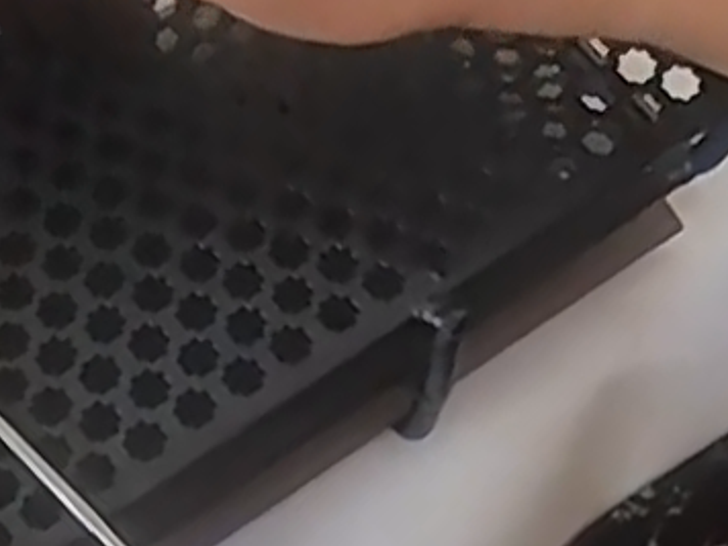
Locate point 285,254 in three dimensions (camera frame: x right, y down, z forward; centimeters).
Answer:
(-1.7, -0.4, 25.6)

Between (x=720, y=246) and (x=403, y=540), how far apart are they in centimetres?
12.1

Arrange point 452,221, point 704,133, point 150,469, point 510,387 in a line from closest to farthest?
point 150,469
point 452,221
point 704,133
point 510,387

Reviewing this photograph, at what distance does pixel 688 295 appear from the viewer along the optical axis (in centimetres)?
34.4

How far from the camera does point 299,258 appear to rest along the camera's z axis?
0.838 feet

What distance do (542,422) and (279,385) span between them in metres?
0.107

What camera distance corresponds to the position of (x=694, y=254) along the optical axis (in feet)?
1.118

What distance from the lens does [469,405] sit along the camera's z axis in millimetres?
320

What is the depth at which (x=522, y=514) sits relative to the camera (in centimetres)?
33.1

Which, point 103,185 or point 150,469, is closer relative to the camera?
point 150,469

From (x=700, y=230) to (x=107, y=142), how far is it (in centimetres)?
16.9

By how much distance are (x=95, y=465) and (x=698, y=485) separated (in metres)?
0.184

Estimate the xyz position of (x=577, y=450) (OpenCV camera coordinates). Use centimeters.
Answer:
(5.9, 4.9, 33.4)

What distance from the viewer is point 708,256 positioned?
0.342m

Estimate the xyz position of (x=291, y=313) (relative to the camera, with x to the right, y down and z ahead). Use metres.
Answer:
(-0.015, 0.009, 0.250)

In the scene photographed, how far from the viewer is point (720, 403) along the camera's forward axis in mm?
352

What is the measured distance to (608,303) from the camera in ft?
1.085

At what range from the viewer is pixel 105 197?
26.1 cm

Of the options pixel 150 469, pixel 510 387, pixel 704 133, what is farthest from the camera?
pixel 510 387

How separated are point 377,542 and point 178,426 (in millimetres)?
96

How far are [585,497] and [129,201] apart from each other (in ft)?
0.525

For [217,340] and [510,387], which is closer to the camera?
[217,340]

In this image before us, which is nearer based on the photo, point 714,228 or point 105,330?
point 105,330
